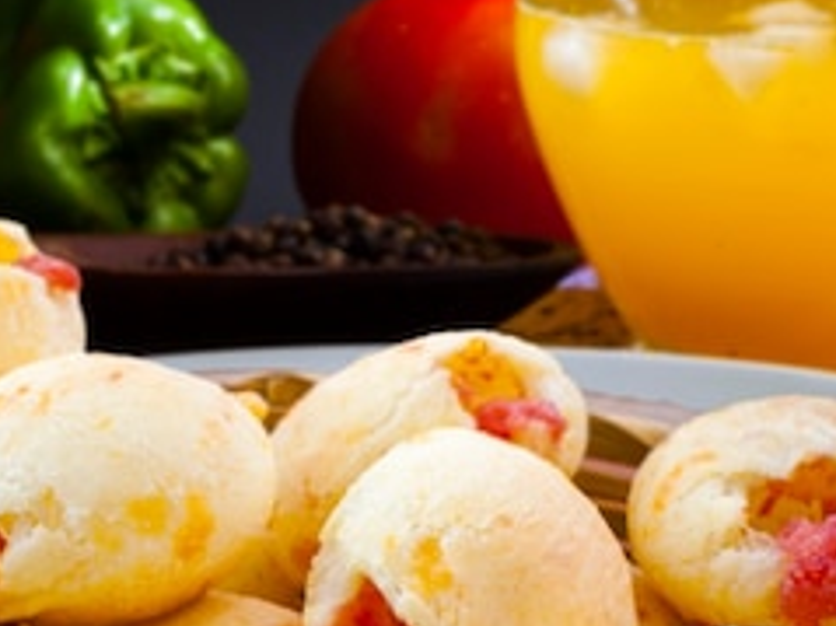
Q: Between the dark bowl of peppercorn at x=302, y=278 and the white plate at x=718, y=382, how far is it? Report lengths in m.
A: 0.120 meters
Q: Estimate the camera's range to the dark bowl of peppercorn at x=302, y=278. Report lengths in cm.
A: 83.9 centimeters
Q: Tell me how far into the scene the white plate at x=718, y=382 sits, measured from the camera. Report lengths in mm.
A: 759 millimeters
